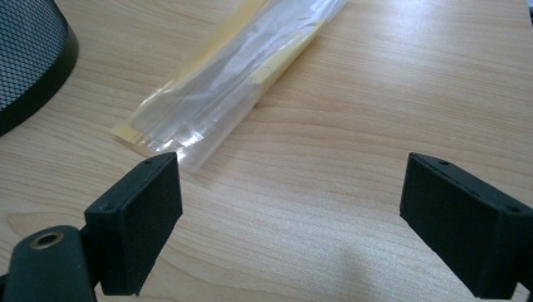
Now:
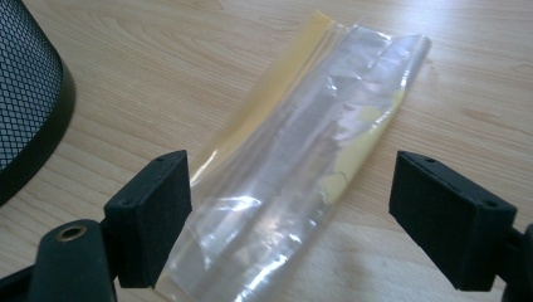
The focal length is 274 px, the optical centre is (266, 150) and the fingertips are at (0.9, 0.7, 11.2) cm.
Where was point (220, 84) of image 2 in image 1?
[189, 31]
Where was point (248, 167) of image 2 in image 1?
[209, 77]
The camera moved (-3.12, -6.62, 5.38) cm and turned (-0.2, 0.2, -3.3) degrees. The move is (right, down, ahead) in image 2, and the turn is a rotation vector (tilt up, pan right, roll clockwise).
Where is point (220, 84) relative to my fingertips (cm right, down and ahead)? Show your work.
Match in image 1: (189, 31)
Lens distortion: small
Without the rotation = (189, 31) rotated by (0.2, -0.2, 3.3) degrees = (195, 25)
Shift in y = 25 − 84 = -59 px
Pixels from centre = 25 − 150 = -125 px
Depth = (focal length × move down − pixels from centre × move ahead) ÷ shift = (274 × (-6.62) − (-125) × 5.38) ÷ (-59) = (-1813.88 − (-672.5)) ÷ (-59) = -1141.38 ÷ (-59) = 19.3 cm
Right of the camera = (x − centre x) × depth ÷ focal length = (220 − 266) × 19.3 ÷ 274 = -3.2 cm
Down from the camera = (y − centre y) × depth ÷ focal length = (84 − 150) × 19.3 ÷ 274 = -4.6 cm
Offset = (right, down, depth) − fingertips = (-3.2, -4.6, 19.3) − (0.9, 0.7, 11.2) = (-4.1, -5.3, 8.1) cm
Between the fingers? no
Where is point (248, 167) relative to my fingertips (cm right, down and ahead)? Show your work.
Match in image 1: (209, 77)
Lens distortion: small
Without the rotation = (209, 77) rotated by (0.2, -0.2, 3.3) degrees = (212, 73)
Shift in y = 73 − 167 = -94 px
Pixels from centre = 73 − 150 = -77 px
Depth = (focal length × move down − pixels from centre × move ahead) ÷ shift = (274 × (-6.62) − (-77) × 5.38) ÷ (-94) = (-1813.88 − (-414.26)) ÷ (-94) = -1399.62 ÷ (-94) = 14.9 cm
Right of the camera = (x − centre x) × depth ÷ focal length = (248 − 266) × 14.9 ÷ 274 = -1.0 cm
Down from the camera = (y − centre y) × depth ÷ focal length = (167 − 150) × 14.9 ÷ 274 = 0.9 cm
Offset = (right, down, depth) − fingertips = (-1.0, 0.9, 14.9) − (0.9, 0.7, 11.2) = (-1.9, 0.2, 3.7) cm
Between the fingers? no
